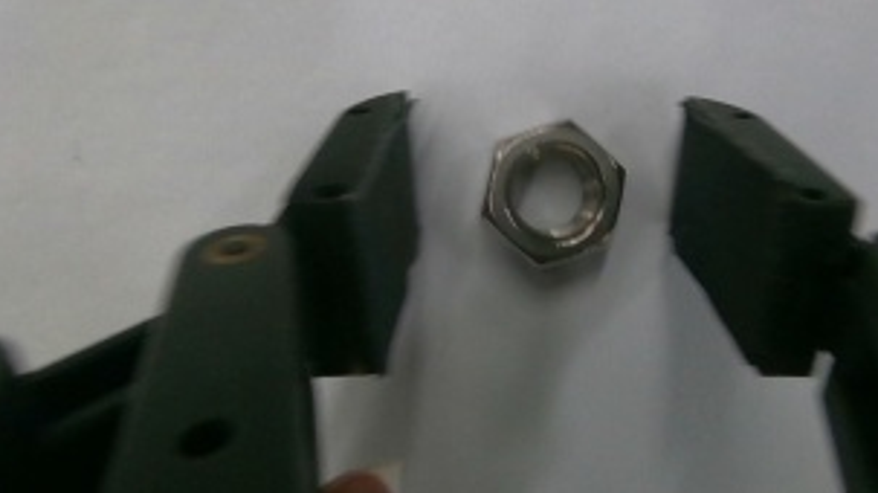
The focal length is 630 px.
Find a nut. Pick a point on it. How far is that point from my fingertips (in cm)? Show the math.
Where the fingertips would meet: pixel (538, 178), depth ≈ 10.8 cm
Nut: pixel (557, 140), depth ≈ 9.9 cm
Forward = object depth − fingertip depth = 9.9 − 10.8 = -0.9 cm
Right of the fingertips ≈ 0.3 cm
Down from the fingertips ≈ -0.6 cm
Total distance = √(forward² + right² + down²) = √((-0.9)² + 0.3² + (-0.6)²) = 1.1 cm
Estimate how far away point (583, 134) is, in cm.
9.8
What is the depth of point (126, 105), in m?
0.102
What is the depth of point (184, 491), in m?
0.046
